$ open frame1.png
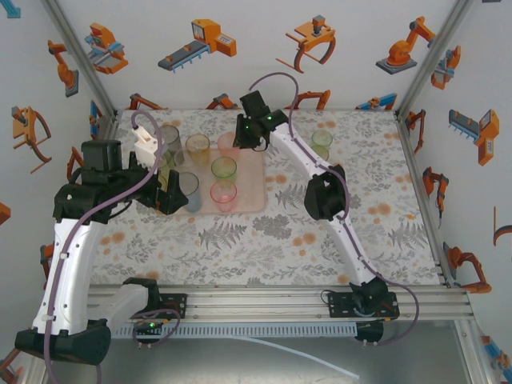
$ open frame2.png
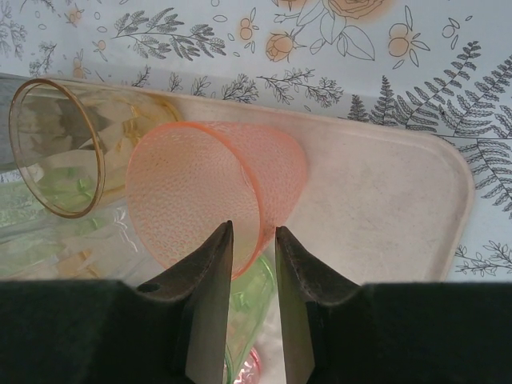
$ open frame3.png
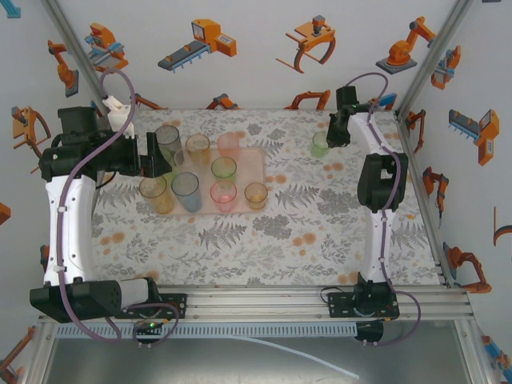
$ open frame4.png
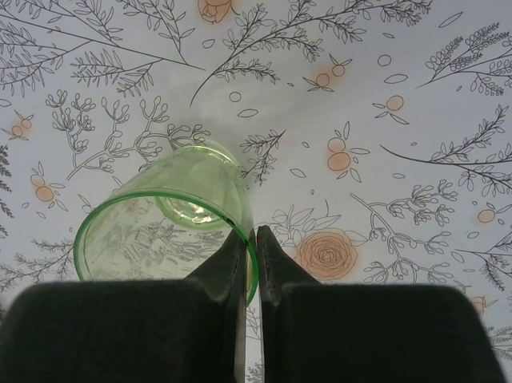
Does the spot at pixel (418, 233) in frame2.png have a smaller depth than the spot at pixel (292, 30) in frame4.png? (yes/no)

No.

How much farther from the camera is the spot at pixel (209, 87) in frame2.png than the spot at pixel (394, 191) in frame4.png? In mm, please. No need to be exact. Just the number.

50

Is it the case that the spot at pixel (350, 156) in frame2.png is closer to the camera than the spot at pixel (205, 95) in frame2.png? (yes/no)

Yes.

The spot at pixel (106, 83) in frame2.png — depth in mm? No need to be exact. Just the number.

277

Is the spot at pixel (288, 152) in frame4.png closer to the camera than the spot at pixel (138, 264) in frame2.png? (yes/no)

Yes.

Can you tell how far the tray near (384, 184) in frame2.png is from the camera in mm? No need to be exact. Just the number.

197

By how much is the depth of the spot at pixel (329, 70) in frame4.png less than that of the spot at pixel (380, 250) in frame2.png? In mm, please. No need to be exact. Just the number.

45

